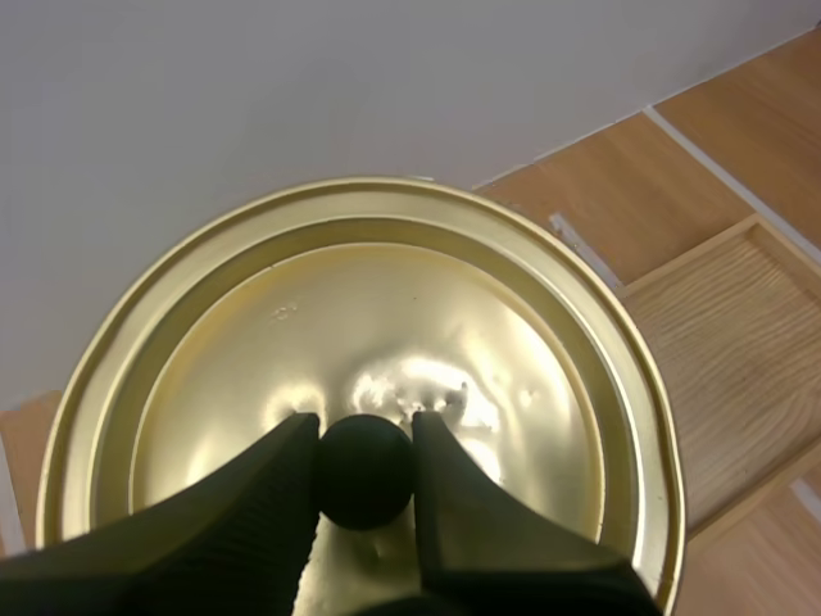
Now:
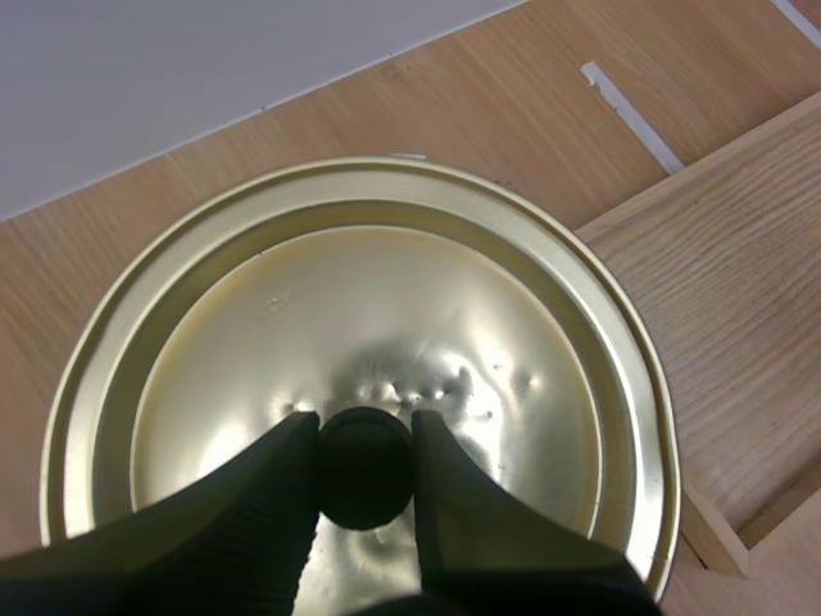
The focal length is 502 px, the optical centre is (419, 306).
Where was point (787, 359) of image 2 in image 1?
[700, 429]
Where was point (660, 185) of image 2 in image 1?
hidden
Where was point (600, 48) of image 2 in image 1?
[565, 203]
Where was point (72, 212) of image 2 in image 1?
hidden
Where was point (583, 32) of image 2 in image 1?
[552, 193]
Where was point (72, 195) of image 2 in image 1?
hidden
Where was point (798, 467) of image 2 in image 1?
[706, 510]
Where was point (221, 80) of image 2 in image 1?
hidden
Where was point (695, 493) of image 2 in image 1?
hidden
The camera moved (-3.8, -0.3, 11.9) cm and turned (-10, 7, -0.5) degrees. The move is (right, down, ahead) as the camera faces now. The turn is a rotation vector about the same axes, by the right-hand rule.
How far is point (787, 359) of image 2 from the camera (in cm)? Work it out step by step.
In image 1: (700, 429)
Lens distortion: small
Without the rotation = (700, 429) rotated by (10, -7, 0.5) degrees = (618, 337)
Disparity in x = 618 − 787 = -169 px
Pixels from centre = 618 − 419 = 199 px
Depth = (focal length × move right − pixels from centre × move ahead) ÷ disparity = (502 × (-3.8) − 199 × 11.9) ÷ (-169) = (-1907.6 − 2368.1) ÷ (-169) = -4275.7 ÷ (-169) = 25.3 cm
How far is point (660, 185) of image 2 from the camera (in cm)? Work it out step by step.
In image 1: hidden, so can't triangulate
Estimated depth ≈ 25.6 cm
